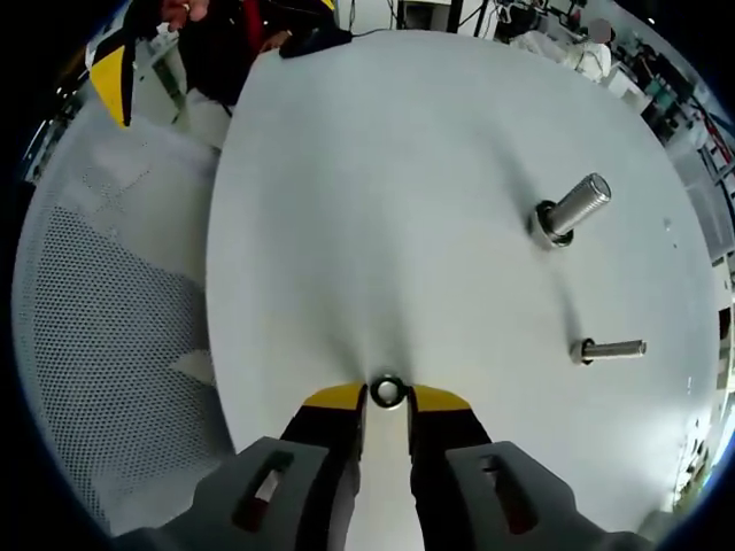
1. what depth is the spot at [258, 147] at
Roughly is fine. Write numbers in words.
Seventeen centimetres
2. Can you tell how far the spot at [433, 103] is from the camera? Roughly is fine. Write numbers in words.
Eighteen centimetres
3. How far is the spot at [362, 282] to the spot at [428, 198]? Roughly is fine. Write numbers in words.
Seven centimetres
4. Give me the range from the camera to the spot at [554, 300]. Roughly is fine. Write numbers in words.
Thirteen centimetres
